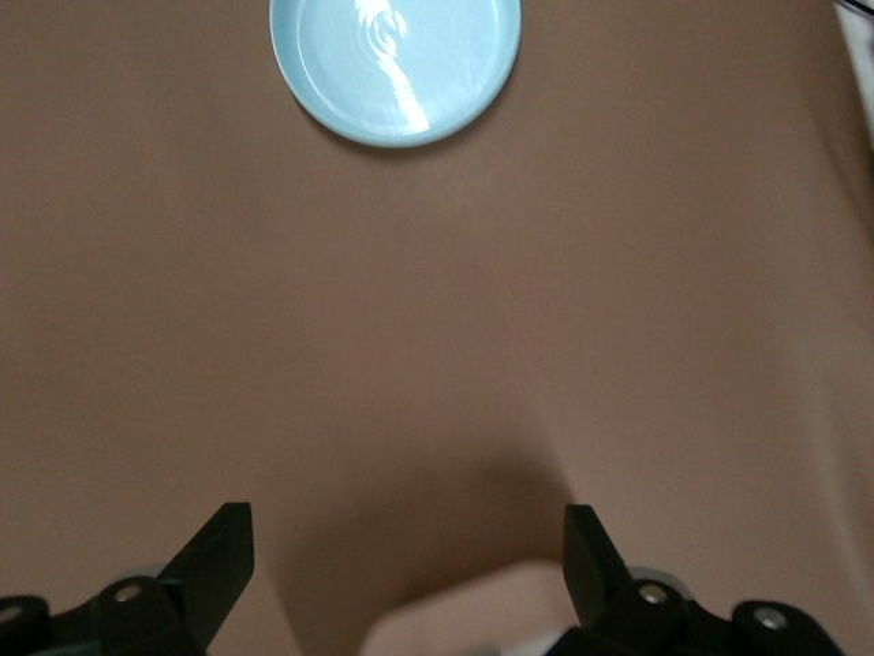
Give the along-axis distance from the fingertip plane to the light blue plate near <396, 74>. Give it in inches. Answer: 10.3
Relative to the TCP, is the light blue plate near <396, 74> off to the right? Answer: no
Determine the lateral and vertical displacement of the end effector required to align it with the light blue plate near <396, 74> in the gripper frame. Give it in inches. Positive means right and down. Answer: -1.0, -9.4
